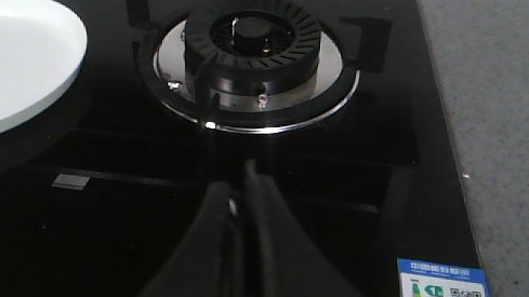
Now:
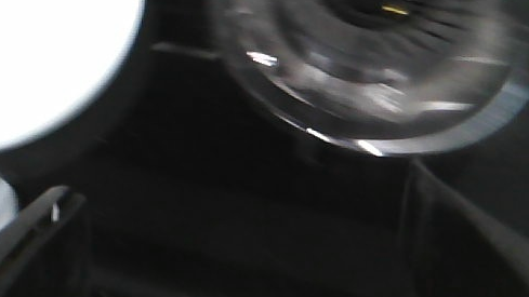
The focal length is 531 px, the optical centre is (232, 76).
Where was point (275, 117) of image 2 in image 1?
[183, 119]
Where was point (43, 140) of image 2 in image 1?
[4, 137]
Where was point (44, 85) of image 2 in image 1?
[9, 102]
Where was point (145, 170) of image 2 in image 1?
[83, 152]
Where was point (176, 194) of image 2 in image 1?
[106, 166]
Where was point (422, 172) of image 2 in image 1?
[286, 146]
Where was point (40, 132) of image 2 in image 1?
[3, 126]
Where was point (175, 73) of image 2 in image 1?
[110, 97]
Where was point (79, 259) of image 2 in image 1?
on the gripper
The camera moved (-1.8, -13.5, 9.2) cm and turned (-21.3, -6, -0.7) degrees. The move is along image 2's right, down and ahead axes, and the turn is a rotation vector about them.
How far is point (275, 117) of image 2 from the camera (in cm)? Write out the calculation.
In image 1: (183, 119)
Lens distortion: small
Without the rotation = (183, 119) rotated by (21.3, 6, 0.7) degrees = (239, -83)
Shift in y = -83 − 117 = -200 px
Pixels from centre = -83 − 76 = -159 px
Depth = (focal length × move down − pixels from centre × move ahead) ÷ shift = (531 × (-13.5) − (-159) × 9.2) ÷ (-200) = (-7168.5 − (-1462.8)) ÷ (-200) = -5705.7 ÷ (-200) = 28.5 cm
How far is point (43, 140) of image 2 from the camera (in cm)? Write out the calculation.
In image 1: (4, 137)
Lens distortion: small
Without the rotation = (4, 137) rotated by (21.3, 6, 0.7) degrees = (63, -65)
Shift in y = -65 − 140 = -205 px
Pixels from centre = -65 − 76 = -141 px
Depth = (focal length × move down − pixels from centre × move ahead) ÷ shift = (531 × (-13.5) − (-141) × 9.2) ÷ (-205) = (-7168.5 − (-1297.2)) ÷ (-205) = -5871.3 ÷ (-205) = 28.6 cm
